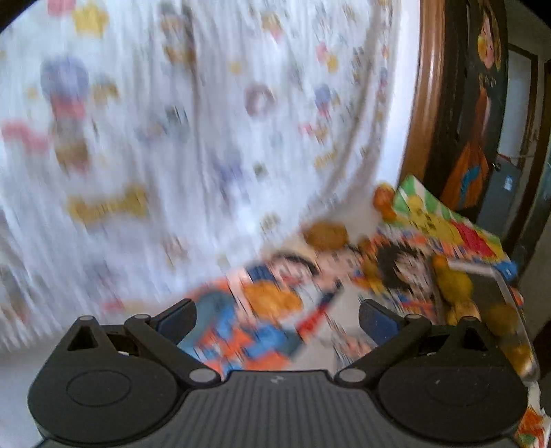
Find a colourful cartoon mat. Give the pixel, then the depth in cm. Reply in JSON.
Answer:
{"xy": [262, 331], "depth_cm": 28.6}

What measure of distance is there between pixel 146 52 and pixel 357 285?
388 mm

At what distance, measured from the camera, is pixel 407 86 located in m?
0.568

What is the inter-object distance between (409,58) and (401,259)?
578 millimetres

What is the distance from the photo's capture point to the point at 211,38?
0.536 ft

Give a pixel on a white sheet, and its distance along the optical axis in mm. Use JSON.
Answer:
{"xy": [172, 138], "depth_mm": 185}

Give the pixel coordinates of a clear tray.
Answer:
[513, 303]

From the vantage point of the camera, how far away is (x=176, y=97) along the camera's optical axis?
170 mm

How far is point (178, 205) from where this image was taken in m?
0.216

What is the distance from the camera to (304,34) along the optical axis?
231 millimetres

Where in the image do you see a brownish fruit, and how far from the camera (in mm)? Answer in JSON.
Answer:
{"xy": [325, 234], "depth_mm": 436}

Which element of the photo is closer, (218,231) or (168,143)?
(168,143)

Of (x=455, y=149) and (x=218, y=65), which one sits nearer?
(x=218, y=65)

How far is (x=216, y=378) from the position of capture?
0.059 meters

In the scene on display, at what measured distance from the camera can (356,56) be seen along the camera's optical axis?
0.316 m

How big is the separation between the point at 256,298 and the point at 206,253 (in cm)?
10.7

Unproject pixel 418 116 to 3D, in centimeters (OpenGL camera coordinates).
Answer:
(40.0, 34.9, -58.7)

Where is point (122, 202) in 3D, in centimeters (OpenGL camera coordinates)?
(-12.2, 2.9, -17.3)

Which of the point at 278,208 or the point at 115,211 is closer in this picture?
the point at 115,211

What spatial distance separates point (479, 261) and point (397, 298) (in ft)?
0.911

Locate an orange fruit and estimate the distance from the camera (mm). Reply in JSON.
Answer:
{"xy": [384, 198], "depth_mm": 629}

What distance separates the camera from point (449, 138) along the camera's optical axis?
0.753 meters
